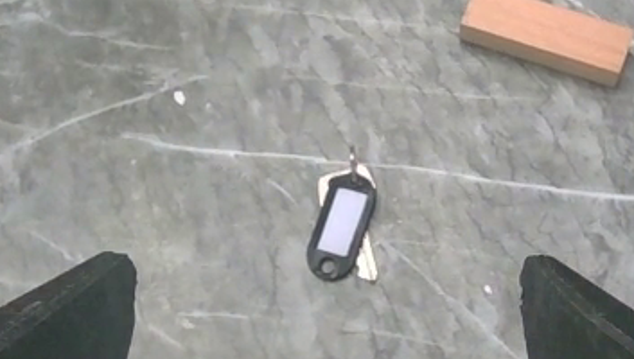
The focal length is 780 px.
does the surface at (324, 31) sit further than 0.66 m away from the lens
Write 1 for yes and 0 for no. 0
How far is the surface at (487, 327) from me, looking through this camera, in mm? 321 mm
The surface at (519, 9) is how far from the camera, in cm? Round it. 36 cm
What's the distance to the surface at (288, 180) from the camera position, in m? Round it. 0.36 m
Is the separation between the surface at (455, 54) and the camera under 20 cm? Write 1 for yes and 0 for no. 0
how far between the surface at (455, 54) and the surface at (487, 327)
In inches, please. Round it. 5 in
